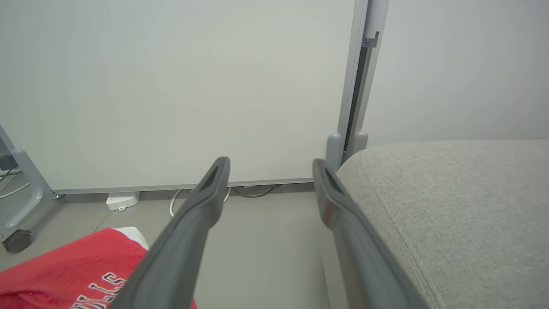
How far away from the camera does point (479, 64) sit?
0.516 meters

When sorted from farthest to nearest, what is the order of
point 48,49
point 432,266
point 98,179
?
point 98,179, point 48,49, point 432,266

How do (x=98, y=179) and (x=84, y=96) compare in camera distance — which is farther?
(x=98, y=179)

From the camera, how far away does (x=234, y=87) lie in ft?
1.723

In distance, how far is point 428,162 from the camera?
28.2cm

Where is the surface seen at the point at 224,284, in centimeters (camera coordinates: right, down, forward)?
(-11.6, 31.1, 48.9)

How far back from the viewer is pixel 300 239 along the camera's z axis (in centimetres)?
58.9

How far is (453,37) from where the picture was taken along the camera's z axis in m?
0.481

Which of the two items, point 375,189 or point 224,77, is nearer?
point 375,189

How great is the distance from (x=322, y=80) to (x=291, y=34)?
0.439ft

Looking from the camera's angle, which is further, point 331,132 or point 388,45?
point 331,132

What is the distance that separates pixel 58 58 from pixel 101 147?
24.4 centimetres

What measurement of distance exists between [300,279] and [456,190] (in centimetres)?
39.9

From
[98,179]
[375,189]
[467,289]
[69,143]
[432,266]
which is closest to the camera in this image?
[467,289]

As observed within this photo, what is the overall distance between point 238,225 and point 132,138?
39.4cm

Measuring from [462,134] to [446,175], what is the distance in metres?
0.532

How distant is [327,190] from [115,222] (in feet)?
2.615

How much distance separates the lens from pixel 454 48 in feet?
1.619

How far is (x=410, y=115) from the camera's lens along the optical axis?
58.8cm

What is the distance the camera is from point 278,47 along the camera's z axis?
1.581 feet

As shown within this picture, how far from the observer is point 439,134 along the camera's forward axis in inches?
24.65

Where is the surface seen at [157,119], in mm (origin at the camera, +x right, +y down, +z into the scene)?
(-311, -90, 557)

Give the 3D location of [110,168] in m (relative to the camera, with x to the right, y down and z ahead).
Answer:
(-0.499, 0.047, 0.631)
